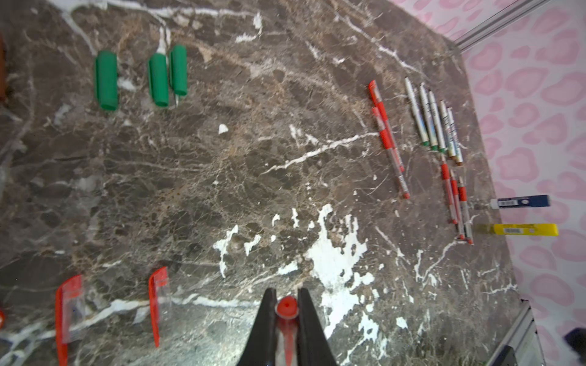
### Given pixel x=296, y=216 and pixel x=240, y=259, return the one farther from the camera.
Pixel x=296, y=216.

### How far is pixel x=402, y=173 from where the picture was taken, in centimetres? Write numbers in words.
Thirty-five centimetres.

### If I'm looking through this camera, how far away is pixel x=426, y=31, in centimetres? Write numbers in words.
Fifty-one centimetres.

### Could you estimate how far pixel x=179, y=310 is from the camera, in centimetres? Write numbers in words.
Sixteen centimetres.

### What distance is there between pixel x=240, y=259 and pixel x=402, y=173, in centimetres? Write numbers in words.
Thirty centimetres.

